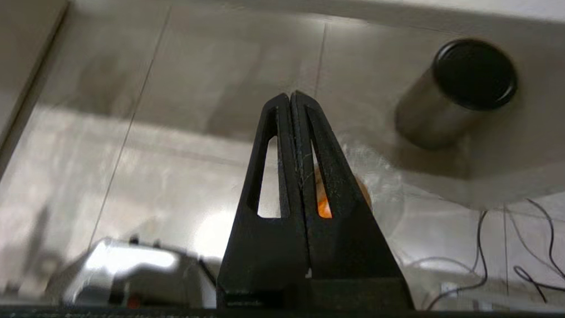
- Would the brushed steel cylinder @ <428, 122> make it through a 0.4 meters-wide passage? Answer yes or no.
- Yes
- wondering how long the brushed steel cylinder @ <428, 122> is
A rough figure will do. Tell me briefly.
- Estimated 0.37 meters.
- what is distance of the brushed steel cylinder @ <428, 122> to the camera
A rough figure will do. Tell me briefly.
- Its depth is about 1.00 meters.
